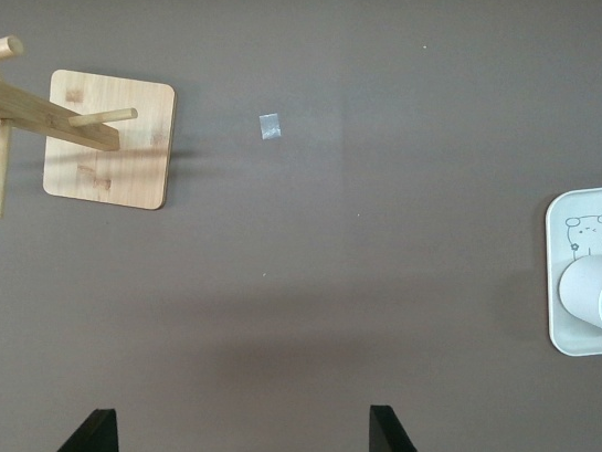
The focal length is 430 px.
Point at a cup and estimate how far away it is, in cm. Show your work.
Position in the image: (592, 283)
Endpoints: (590, 256), (590, 323)
Span in pixels = 323 - 256 = 67 px
Real span: about 8.5 cm
Distance from the camera = focal length * real span / span in pixels = 430 * 8.5 / 67 = 54.6 cm
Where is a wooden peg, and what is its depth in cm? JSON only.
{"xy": [8, 46], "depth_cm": 22.3}
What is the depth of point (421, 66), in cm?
53.2
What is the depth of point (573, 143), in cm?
53.7
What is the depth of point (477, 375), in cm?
57.8
